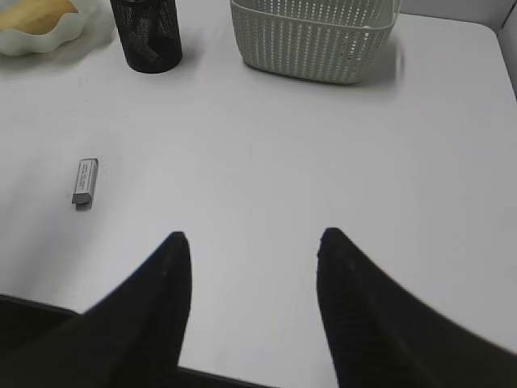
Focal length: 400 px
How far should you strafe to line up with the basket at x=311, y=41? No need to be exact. Right: 7 centimeters.
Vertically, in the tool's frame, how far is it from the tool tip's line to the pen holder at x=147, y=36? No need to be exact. Up: 3 centimeters.
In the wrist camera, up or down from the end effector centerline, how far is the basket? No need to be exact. Up: 3 centimeters.
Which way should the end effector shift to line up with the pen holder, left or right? Left.
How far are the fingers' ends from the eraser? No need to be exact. 33 centimeters.
